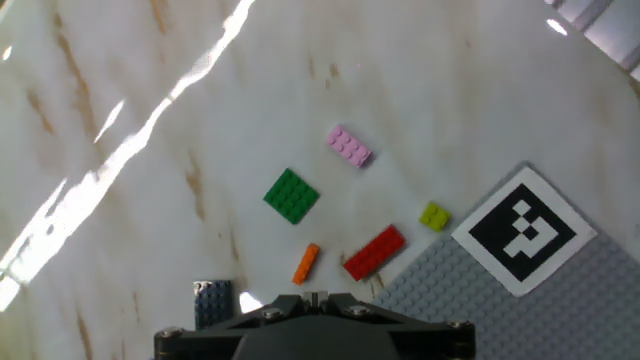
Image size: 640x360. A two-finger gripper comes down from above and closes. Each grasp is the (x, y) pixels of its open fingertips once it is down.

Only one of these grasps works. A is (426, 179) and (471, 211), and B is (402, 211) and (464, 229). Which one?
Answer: B

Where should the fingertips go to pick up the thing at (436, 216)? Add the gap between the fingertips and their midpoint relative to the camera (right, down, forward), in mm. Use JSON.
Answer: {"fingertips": [[411, 201], [457, 230]], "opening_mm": 39, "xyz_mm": [80, 29, 326]}

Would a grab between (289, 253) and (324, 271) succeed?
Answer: Yes

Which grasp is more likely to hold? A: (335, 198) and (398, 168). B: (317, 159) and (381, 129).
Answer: B

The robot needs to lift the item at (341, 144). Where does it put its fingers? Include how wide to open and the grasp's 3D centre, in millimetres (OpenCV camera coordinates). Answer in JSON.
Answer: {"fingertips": [[333, 166], [364, 126]], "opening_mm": 38, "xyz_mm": [19, -22, 333]}

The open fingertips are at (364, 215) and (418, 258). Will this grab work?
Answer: Yes

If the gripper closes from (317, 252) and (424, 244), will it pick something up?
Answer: No

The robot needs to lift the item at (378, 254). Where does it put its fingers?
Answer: [[357, 231], [392, 271]]

